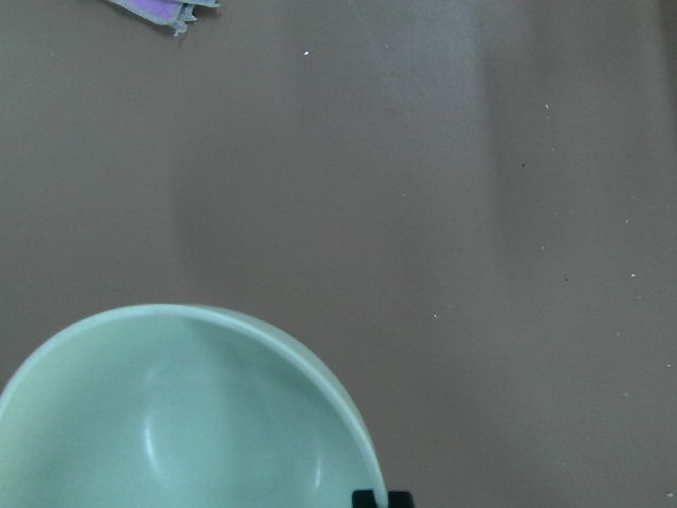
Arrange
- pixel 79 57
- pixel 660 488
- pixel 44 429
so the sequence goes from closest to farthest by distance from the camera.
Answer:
1. pixel 44 429
2. pixel 660 488
3. pixel 79 57

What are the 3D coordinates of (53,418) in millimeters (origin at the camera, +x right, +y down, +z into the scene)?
(-112, 65, 191)

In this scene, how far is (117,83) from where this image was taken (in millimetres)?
405

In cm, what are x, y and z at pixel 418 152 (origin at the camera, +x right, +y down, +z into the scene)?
(5.8, -7.3, 36.0)

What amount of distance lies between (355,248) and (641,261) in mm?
197

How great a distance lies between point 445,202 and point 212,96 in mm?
202

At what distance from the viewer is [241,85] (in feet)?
1.266

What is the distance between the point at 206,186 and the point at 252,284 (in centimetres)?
8.6

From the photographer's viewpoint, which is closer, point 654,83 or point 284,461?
point 284,461

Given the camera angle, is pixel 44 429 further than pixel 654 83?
No

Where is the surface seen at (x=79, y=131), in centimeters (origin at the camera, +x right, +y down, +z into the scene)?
(-21.8, -10.1, 41.0)

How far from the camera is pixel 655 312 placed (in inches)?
13.00

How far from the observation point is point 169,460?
0.672 ft

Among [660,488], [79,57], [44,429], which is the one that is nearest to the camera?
[44,429]

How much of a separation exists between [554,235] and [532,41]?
139 millimetres

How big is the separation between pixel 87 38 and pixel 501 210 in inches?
14.44

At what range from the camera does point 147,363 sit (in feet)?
0.662

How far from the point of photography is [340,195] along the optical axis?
1.214 feet

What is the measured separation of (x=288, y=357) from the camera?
0.199 m

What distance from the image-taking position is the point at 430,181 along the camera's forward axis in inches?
14.11

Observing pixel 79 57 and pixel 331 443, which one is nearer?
pixel 331 443

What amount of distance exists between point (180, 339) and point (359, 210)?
0.196 meters

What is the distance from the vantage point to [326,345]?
0.370m
